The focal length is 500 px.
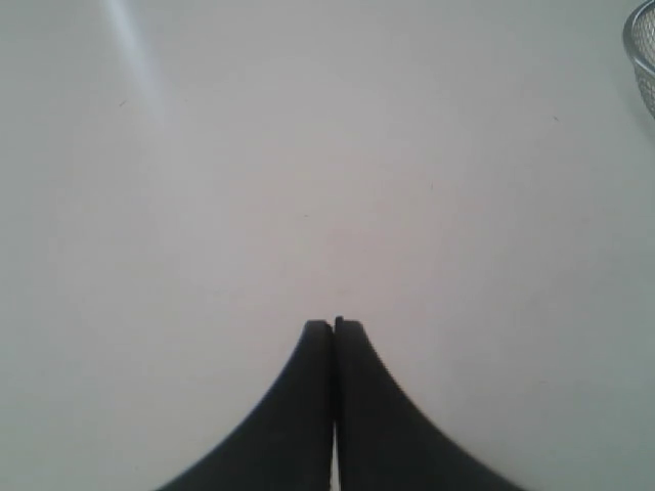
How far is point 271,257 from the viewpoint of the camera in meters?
0.295

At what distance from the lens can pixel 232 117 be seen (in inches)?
16.24

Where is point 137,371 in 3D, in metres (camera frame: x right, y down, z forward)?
(-0.092, 0.072, 0.247)

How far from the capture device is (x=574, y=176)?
325mm

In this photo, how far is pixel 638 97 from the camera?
15.07 inches

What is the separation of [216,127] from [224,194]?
0.087 m

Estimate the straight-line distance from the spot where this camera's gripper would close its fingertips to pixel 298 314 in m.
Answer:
0.146

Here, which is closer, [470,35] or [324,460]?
[324,460]

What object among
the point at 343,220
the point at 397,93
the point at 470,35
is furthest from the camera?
the point at 470,35

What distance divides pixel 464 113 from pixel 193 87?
0.236 m

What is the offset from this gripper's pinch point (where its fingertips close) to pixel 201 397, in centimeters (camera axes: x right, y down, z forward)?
(-5.9, 4.9, 11.5)

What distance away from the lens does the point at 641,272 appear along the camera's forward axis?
266mm

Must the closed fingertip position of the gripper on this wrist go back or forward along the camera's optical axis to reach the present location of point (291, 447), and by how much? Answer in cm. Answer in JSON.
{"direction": "back", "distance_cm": 5.1}

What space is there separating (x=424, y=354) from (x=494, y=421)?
4.2 centimetres

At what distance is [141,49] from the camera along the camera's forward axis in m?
0.518

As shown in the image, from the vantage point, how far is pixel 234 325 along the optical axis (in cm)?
26.2

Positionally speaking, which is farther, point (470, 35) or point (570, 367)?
point (470, 35)

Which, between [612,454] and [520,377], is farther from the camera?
[520,377]

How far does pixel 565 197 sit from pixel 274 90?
249 mm

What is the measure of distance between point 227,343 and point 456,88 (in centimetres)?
28.3

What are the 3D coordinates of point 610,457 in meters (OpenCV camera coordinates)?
(0.113, 0.093, 0.202)

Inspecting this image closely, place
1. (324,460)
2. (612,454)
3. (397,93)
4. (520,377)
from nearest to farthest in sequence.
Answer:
(324,460) < (612,454) < (520,377) < (397,93)

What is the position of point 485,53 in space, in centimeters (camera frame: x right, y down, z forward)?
(14.2, -15.1, 45.2)

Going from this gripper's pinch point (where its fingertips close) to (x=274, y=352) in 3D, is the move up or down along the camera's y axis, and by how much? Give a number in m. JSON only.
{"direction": "down", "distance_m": 0.032}

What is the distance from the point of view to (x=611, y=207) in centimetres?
30.3

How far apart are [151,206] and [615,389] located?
0.281 metres

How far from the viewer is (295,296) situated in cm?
27.2
